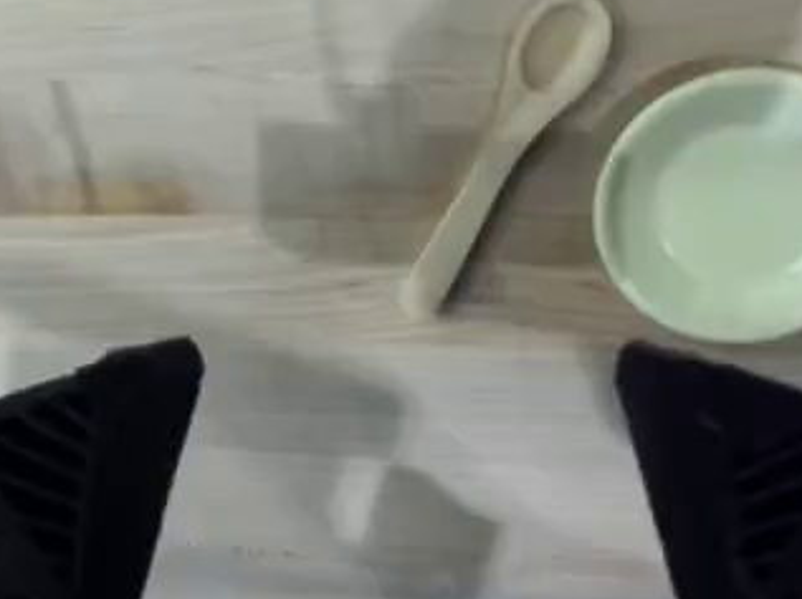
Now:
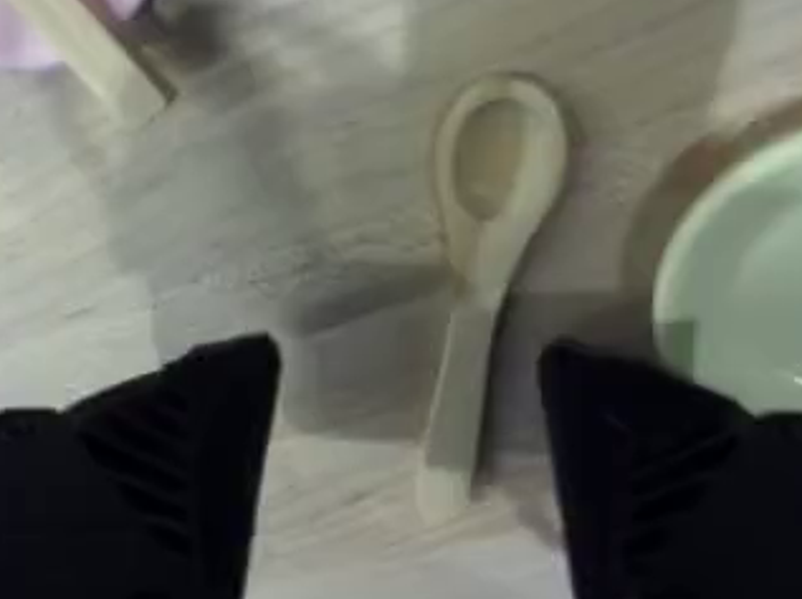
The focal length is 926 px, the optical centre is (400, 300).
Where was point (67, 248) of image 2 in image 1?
[218, 14]
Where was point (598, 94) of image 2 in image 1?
[640, 26]
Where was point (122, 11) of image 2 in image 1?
out of view
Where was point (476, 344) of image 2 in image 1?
[490, 185]
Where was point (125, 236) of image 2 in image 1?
[266, 19]
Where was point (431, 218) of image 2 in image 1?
[494, 78]
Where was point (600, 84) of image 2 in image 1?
[644, 19]
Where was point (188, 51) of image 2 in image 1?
out of view
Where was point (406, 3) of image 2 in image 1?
out of view
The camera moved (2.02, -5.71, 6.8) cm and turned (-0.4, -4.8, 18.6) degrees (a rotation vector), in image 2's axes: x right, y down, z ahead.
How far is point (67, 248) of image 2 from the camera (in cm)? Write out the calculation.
In image 1: (218, 14)
Lens distortion: small
With the camera's turn undone = (218, 14) rotated by (0.4, 4.8, -18.6) degrees = (215, 71)
Disparity in y = 71 − 248 = -177 px
Pixels from centre = 71 − 300 = -229 px
Depth = (focal length × move down − pixels from centre × move ahead) ÷ disparity = (926 × (-5.71) − (-229) × 6.8) ÷ (-177) = (-5287.46 − (-1557.2)) ÷ (-177) = -3730.26 ÷ (-177) = 21.1 cm
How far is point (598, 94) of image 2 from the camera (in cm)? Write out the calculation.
In image 1: (640, 26)
Lens distortion: small
With the camera's turn undone = (640, 26) rotated by (0.4, 4.8, -18.6) degrees = (619, -63)
Disparity in y = -63 − 94 = -157 px
Pixels from centre = -63 − 300 = -363 px
Depth = (focal length × move down − pixels from centre × move ahead) ÷ disparity = (926 × (-5.71) − (-363) × 6.8) ÷ (-157) = (-5287.46 − (-2468.4)) ÷ (-157) = -2819.06 ÷ (-157) = 18.0 cm
